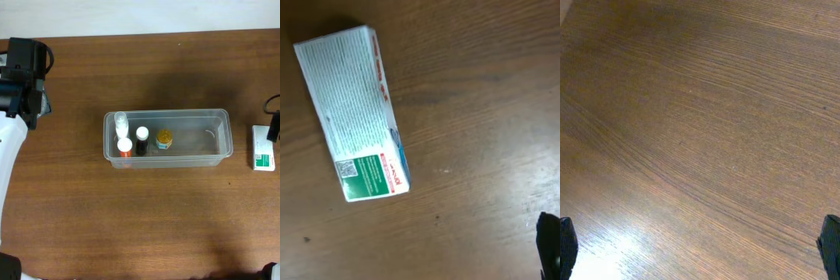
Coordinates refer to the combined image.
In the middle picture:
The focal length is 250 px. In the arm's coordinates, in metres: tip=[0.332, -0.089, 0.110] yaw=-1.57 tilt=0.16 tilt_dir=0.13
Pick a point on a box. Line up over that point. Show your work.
Box: pixel (355, 113)
Spot straight below the gripper: (398, 154)
Gap right in the image ≈ -0.029 m
Gap up in the image ≈ 0.031 m
Image right, in the arm's axes = (cos(yaw), sin(yaw)) = (cos(-1.57), sin(-1.57)) = (0.001, -1.000)
Image up, in the arm's axes = (-sin(yaw), cos(yaw)) = (1.000, 0.001)
Move = gap right * image right + gap up * image up = -0.029 * (0.001, -1.000) + 0.031 * (1.000, 0.001) = (0.031, 0.029) m
New position = tip + move = (0.332, -0.089) + (0.031, 0.029) = (0.363, -0.060) m
Length of the move = sqrt(0.031^2 + 0.029^2) = 0.042 m
Lined up already (within 0.02 m)? 0.042 >= 0.02, so no
